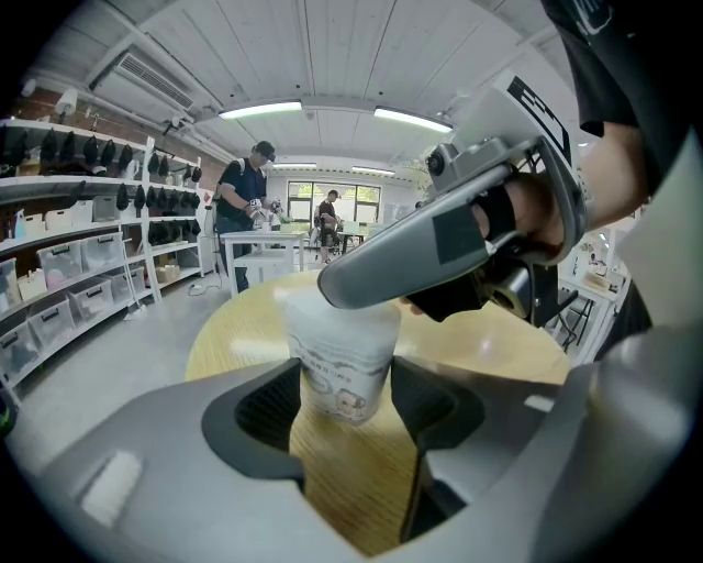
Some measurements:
Looking through the camera, point (281,148) is about 3.67 m away.
Looking through the camera, point (232,145) is about 3.00 m away.
Looking through the camera, point (367,148) is about 3.73 m away.
